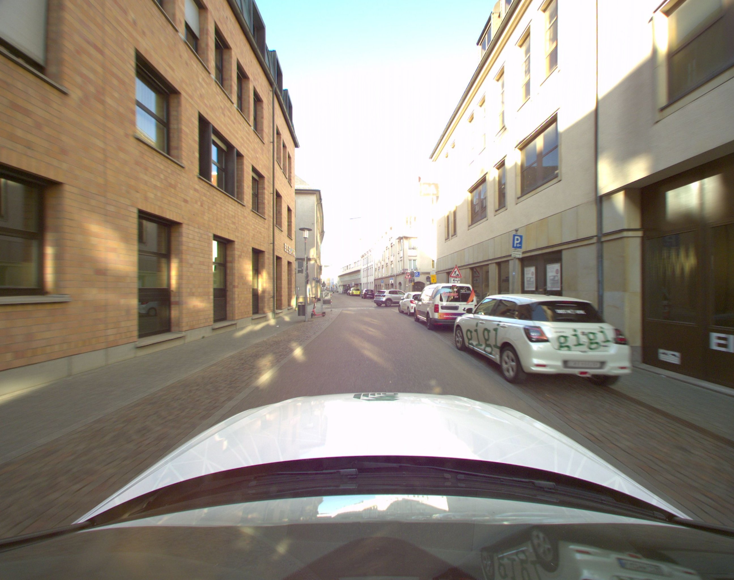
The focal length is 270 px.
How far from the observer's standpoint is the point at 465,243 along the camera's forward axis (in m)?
16.2

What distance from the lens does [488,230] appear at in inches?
521

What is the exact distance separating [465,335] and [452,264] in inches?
497

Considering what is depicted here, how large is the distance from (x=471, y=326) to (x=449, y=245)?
1359cm

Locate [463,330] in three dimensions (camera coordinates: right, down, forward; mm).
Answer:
(2237, 1018, 6757)

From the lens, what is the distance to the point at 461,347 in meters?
6.86

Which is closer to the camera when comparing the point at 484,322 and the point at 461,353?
the point at 484,322

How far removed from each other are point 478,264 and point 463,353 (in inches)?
353

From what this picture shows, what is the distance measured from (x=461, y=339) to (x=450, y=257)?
13.0 m

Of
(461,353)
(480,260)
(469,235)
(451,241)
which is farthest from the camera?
(451,241)

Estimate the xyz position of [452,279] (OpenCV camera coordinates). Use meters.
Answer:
(4.81, -0.52, 16.45)

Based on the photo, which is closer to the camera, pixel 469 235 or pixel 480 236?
pixel 480 236

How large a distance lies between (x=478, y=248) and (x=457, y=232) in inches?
120

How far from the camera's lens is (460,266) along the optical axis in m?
16.9

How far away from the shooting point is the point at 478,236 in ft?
47.6

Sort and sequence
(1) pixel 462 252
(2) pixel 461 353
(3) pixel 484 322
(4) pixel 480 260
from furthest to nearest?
(1) pixel 462 252, (4) pixel 480 260, (2) pixel 461 353, (3) pixel 484 322

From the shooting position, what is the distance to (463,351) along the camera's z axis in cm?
686

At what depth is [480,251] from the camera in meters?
14.2

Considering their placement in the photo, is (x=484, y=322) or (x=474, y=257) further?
(x=474, y=257)

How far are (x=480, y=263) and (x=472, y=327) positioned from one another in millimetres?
8781

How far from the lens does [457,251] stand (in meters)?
17.5

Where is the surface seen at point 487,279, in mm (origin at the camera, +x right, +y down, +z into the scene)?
(6820, -506, 16290)

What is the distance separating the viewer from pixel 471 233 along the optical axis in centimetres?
1540
